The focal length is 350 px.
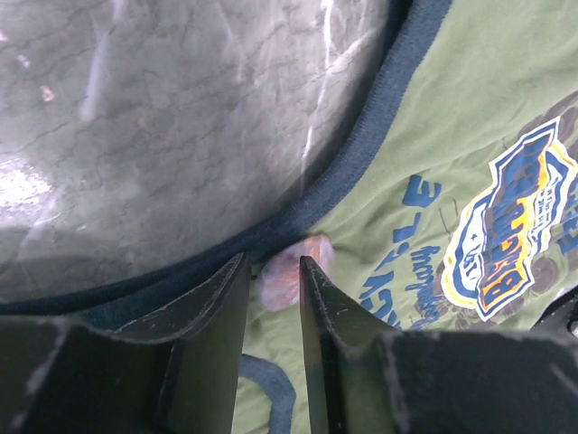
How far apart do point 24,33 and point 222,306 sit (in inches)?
3.28

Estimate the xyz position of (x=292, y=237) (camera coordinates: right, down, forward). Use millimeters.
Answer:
(2, 8, 158)

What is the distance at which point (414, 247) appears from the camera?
213 mm

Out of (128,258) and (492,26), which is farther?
(492,26)

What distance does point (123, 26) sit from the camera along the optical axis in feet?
0.31

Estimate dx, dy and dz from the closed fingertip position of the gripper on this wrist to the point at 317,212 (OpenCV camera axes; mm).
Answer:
(19, -21, 6)

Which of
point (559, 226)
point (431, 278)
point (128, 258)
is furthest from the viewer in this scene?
point (559, 226)

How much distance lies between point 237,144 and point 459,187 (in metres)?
0.14

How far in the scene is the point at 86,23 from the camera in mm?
91

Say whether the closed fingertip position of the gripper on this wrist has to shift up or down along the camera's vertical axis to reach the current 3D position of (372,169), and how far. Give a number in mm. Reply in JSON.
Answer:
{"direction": "up", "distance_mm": 40}

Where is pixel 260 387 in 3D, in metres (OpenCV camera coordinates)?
(-0.017, 0.106, 0.221)

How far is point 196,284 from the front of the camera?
150mm

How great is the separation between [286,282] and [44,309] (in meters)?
0.09

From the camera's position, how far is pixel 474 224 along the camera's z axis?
0.23 metres

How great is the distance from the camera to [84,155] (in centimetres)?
10.7

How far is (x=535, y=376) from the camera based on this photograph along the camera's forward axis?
0.03 metres

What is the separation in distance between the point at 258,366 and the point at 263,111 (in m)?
0.14

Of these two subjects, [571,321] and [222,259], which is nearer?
[222,259]

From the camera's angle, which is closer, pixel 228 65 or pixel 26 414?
pixel 26 414

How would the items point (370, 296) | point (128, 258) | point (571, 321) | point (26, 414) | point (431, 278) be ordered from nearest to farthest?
1. point (26, 414)
2. point (128, 258)
3. point (370, 296)
4. point (431, 278)
5. point (571, 321)

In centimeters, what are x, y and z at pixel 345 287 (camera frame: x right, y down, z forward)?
(3.1, 3.7, 19.2)

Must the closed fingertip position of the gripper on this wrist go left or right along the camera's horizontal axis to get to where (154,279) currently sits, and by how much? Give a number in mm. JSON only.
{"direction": "left", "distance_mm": 48}

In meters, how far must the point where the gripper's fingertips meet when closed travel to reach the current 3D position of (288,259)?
0.006

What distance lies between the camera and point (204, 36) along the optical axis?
10.5 cm

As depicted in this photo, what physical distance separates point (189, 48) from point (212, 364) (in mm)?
88

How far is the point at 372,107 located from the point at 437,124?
0.05 meters

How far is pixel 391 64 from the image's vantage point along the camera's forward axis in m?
0.13
